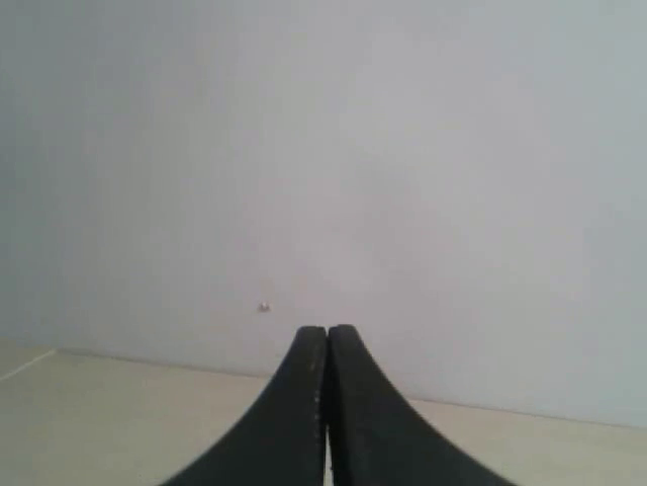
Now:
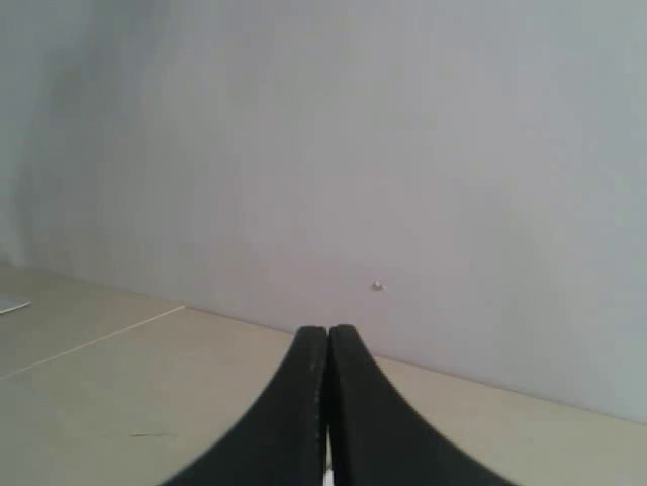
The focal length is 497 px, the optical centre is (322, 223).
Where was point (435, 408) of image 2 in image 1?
hidden
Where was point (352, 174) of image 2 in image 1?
[224, 192]
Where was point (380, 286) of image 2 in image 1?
[267, 306]
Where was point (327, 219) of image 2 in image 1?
[202, 241]
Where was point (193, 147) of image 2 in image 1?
[40, 173]
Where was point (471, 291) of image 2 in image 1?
[357, 301]
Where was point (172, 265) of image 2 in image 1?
[32, 307]
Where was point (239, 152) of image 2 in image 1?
[94, 175]
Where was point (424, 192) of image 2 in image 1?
[300, 207]
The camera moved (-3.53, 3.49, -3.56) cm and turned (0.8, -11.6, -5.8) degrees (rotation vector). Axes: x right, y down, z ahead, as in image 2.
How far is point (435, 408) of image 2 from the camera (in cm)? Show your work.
Match in image 1: hidden, so can't triangulate
Estimated depth: about 67.3 cm
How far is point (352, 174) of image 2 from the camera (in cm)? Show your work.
Match in image 1: (224, 192)
Lens distortion: small
Without the rotation = (224, 192) rotated by (-0.8, 11.6, 5.8) degrees = (329, 195)
Parallax in x = 329 - 352 = -23 px
Pixels from centre = 329 - 322 = 7 px
Depth = (focal length * move right - pixels from centre * move ahead) / parallax = (497 * (-3.53) - 7 * (-3.56)) / (-23) = (-1754.41 - (-24.92)) / (-23) = -1729.49 / (-23) = 75.2 cm
